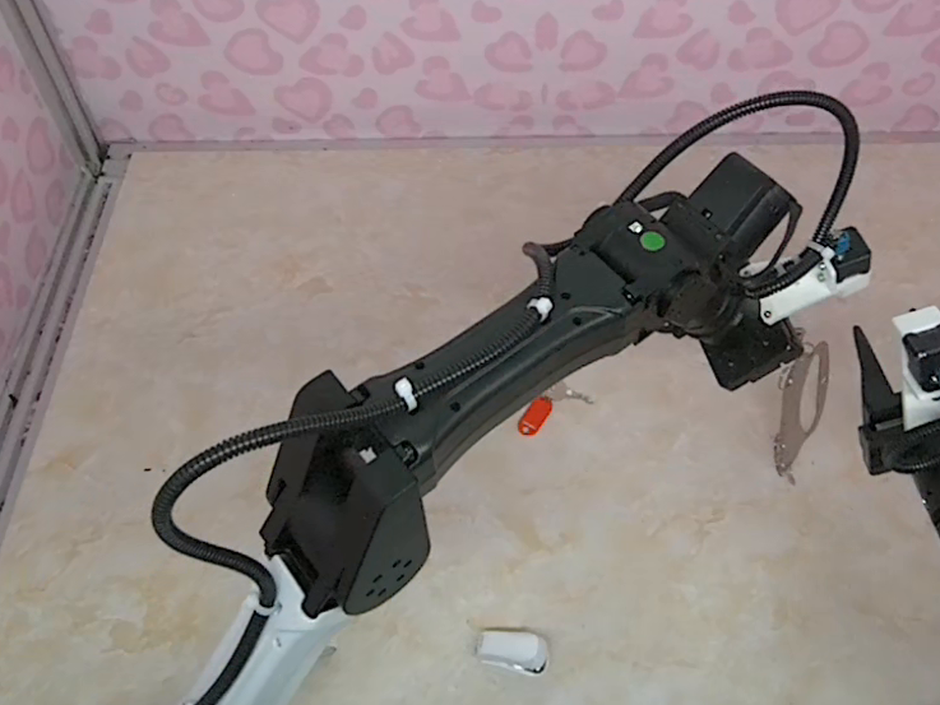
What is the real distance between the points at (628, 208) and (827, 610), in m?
0.474
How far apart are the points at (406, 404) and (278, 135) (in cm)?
78.3
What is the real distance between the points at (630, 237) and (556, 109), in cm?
62.3
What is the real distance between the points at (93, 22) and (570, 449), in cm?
73.1
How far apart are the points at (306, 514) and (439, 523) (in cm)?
37.6
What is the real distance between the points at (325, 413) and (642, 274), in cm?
21.0
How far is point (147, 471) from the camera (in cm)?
94.8
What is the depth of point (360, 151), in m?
1.243
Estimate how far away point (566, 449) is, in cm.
96.5
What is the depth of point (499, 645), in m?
0.825
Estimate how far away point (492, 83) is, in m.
1.188
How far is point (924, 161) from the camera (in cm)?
121.5
